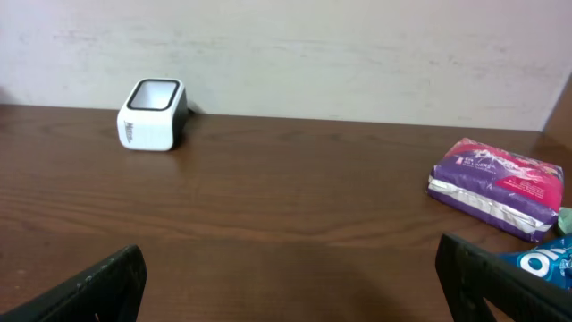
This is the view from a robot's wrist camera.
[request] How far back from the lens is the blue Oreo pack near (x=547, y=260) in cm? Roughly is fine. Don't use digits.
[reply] twenty-seven centimetres
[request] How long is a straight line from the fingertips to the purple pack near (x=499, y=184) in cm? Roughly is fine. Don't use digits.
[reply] thirty-five centimetres
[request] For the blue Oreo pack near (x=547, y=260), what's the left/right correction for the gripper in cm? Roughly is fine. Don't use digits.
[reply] right by twenty-five centimetres
